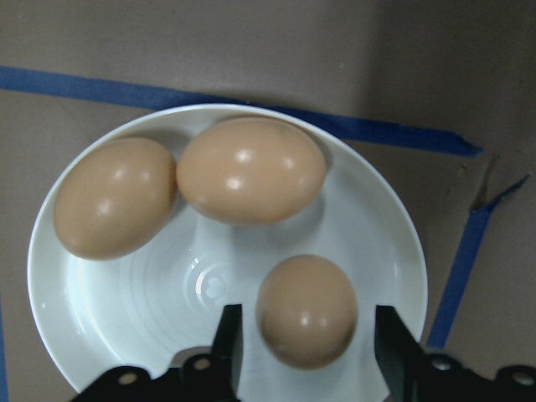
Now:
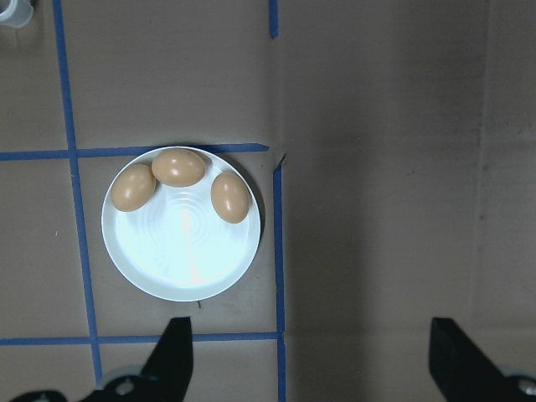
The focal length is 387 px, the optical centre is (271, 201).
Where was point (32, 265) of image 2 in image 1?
out of view
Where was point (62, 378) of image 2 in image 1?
out of view
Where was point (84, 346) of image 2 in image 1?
out of view
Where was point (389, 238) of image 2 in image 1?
out of view
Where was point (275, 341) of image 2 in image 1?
out of view
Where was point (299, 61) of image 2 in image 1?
out of view
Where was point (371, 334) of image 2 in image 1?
out of view
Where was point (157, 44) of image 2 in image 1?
out of view
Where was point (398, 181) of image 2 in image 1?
out of view
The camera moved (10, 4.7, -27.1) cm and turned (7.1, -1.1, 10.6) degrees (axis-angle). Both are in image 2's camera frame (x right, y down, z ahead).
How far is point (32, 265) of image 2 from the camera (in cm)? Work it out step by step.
Same point in image 1: out of view, so can't triangulate
Estimated depth ≈ 48.0 cm
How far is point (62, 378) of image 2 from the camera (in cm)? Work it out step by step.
Same point in image 1: out of view, so can't triangulate
Estimated depth ≈ 50.8 cm
